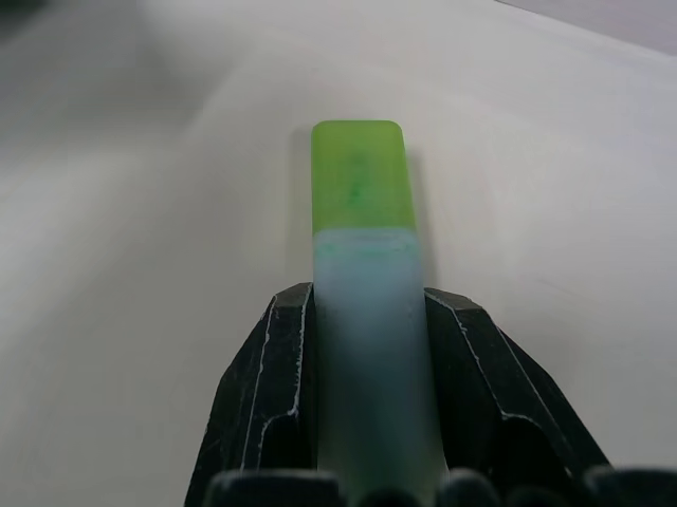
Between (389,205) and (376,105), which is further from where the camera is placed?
(376,105)

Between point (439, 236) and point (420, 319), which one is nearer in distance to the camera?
point (420, 319)

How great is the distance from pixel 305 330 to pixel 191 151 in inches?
3.57

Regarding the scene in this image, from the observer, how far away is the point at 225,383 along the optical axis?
0.208 feet

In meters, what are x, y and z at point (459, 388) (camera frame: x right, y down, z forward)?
(0.021, 0.022, 0.069)

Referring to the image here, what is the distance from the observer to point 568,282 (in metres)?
0.121

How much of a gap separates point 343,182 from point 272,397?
56mm

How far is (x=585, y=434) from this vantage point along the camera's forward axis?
5.8 cm

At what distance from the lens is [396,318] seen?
83 millimetres

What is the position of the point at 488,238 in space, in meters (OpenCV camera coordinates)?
(0.047, -0.005, 0.126)

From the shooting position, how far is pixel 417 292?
8.7cm

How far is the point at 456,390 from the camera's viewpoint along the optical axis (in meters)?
0.069

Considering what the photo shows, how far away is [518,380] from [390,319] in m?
0.027

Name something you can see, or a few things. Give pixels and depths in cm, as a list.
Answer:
- highlighter [360,265]: 8.9 cm

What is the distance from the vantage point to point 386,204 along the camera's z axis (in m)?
0.098

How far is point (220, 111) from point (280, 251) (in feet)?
0.202

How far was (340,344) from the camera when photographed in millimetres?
81
